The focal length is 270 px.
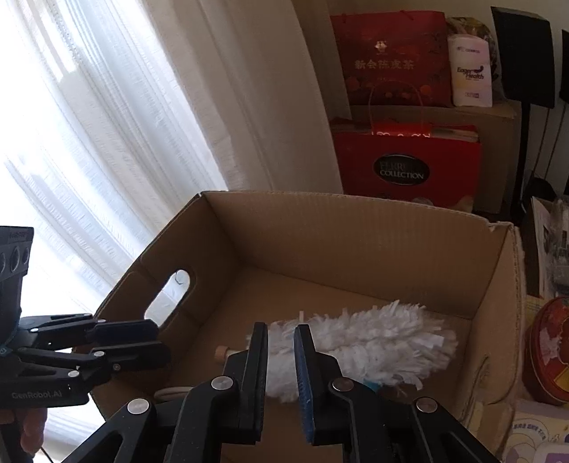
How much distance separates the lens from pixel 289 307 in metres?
0.332

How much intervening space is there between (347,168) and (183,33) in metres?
0.446

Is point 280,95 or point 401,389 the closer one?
point 401,389

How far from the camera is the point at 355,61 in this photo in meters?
0.468

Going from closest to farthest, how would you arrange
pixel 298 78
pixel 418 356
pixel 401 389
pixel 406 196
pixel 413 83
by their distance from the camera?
pixel 418 356 < pixel 401 389 < pixel 298 78 < pixel 413 83 < pixel 406 196

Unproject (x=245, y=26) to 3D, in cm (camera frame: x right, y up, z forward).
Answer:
(-4.9, 27.4, 28.6)

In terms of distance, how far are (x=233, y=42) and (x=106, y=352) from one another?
1.176 feet

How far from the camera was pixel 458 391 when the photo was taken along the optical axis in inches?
7.14

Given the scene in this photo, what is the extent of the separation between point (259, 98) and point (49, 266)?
0.362 metres

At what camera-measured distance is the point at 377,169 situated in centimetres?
53.5

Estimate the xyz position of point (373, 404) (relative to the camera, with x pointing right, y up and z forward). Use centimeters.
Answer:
(2.5, -4.7, 6.2)

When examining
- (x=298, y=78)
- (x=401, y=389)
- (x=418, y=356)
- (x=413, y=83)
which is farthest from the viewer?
(x=413, y=83)

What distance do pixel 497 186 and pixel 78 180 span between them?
782mm

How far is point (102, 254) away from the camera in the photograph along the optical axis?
29.3 cm

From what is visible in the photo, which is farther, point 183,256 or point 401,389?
point 183,256

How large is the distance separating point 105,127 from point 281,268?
282 millimetres

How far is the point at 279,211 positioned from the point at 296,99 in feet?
0.670

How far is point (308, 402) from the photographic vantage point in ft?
0.224

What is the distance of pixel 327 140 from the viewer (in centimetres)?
43.6

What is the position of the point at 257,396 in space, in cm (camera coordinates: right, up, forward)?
(-0.8, -4.7, 6.8)

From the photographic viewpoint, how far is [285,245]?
32.1cm

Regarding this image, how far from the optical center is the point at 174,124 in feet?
0.848

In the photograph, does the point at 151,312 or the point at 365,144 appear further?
the point at 365,144
